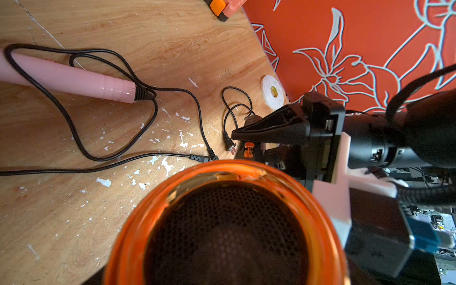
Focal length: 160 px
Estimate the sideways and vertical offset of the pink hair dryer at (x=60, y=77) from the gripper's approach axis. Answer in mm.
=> You'd move 214 mm to the left and 61 mm up.
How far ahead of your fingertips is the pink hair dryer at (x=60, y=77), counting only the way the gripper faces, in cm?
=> 14.9 cm or so.
